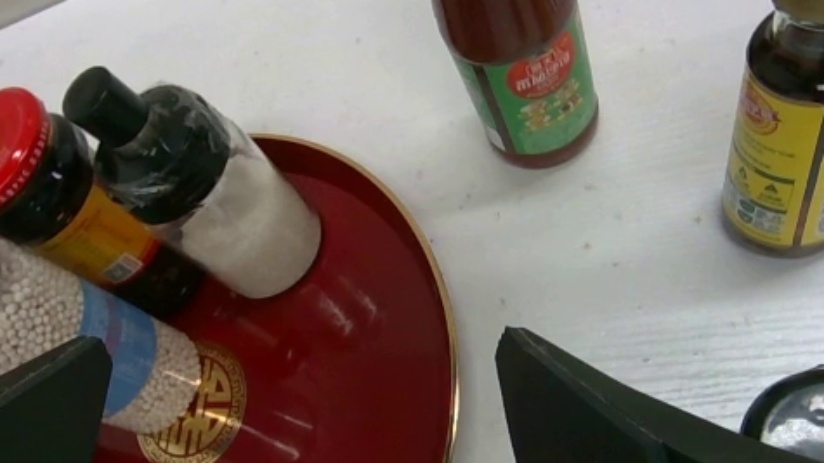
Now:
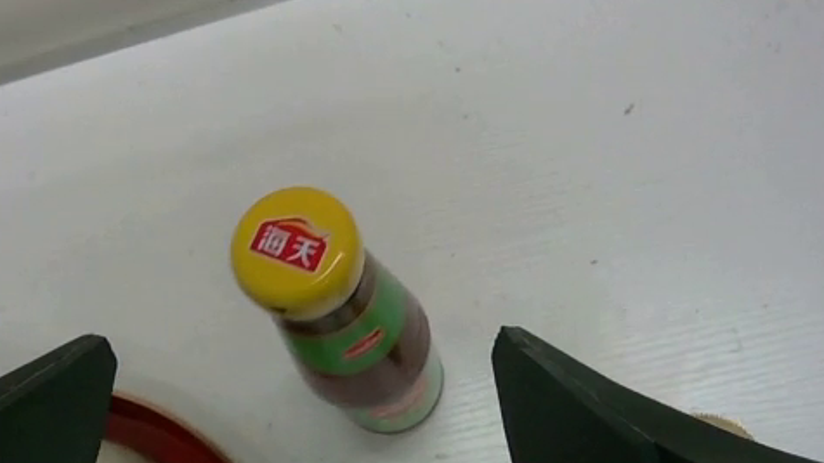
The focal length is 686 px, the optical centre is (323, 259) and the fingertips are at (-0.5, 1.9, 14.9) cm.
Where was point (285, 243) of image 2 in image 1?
out of view
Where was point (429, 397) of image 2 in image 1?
[582, 111]
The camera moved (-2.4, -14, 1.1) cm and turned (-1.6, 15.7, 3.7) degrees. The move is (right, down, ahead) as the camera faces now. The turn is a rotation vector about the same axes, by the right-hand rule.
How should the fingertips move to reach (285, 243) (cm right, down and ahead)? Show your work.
Match in image 1: out of view, so can't triangulate
Estimated depth ~ 16.9 cm
Right of the camera = (x - centre x) * depth / focal length = (285 - 323) * 16.9 / 686 = -0.9 cm
Down from the camera = (y - centre y) * depth / focal length = (243 - 259) * 16.9 / 686 = -0.4 cm
Offset = (right, down, depth) - fingertips = (-0.9, -0.4, 16.9) - (-0.5, 1.9, 14.9) = (-0.4, -2.3, 2.0) cm
Is that point where the fingertips would close? no
